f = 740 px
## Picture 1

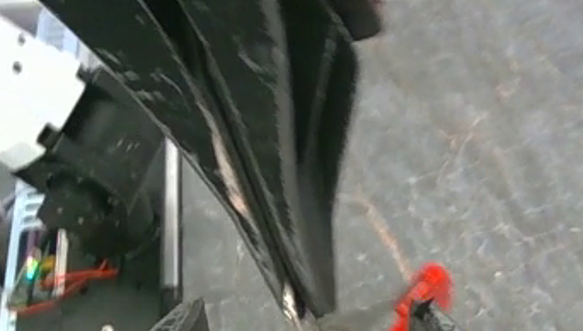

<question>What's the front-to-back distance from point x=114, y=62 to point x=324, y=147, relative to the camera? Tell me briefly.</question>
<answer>4.9 centimeters, approximately.</answer>
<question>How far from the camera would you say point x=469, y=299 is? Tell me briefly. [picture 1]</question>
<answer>Around 51.6 centimeters.</answer>
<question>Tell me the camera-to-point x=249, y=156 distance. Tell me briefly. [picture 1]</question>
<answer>18.1 centimeters.</answer>
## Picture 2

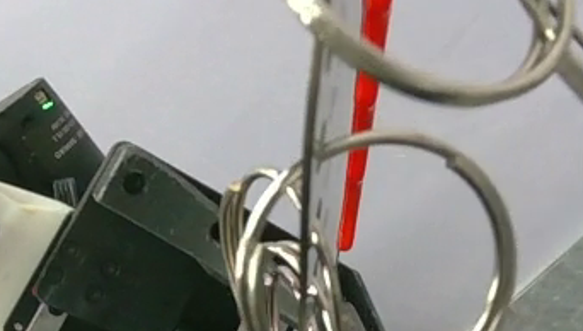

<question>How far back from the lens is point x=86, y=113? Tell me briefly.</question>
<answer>Depth: 68.3 centimeters.</answer>
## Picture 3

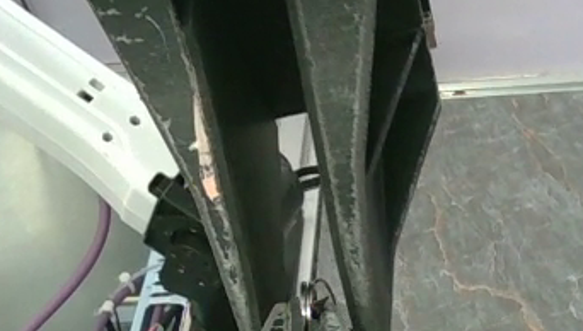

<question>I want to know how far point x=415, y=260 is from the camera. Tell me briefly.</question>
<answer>Estimated at 52.8 centimeters.</answer>
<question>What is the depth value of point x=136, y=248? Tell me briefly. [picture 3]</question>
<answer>57.8 centimeters from the camera.</answer>
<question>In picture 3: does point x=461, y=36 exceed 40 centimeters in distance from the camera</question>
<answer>Yes</answer>
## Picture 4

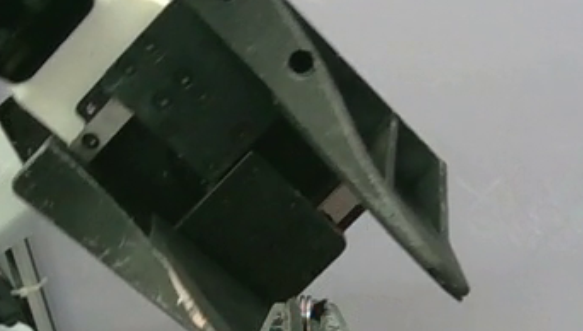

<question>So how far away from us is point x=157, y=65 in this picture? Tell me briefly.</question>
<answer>Maybe 23.6 centimeters.</answer>
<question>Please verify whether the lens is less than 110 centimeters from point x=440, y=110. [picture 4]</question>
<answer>Yes</answer>
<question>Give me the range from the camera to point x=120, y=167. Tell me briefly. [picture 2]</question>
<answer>The depth is 23.5 centimeters.</answer>
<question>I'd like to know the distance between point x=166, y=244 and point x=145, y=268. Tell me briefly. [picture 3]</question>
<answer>My estimate is 15.3 centimeters.</answer>
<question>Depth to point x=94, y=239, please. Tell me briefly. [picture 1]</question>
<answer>Estimated at 50.8 centimeters.</answer>
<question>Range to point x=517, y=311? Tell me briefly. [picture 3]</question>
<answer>Depth: 48.2 centimeters.</answer>
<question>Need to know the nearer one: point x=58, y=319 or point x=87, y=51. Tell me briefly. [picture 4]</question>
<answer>Closer: point x=87, y=51</answer>
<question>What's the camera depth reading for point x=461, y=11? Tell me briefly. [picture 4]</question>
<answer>It's about 65.0 centimeters away.</answer>
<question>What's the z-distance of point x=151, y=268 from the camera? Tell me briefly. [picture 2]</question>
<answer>Its depth is about 24.8 centimeters.</answer>
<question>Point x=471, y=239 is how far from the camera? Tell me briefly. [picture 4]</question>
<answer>Its depth is about 69.8 centimeters.</answer>
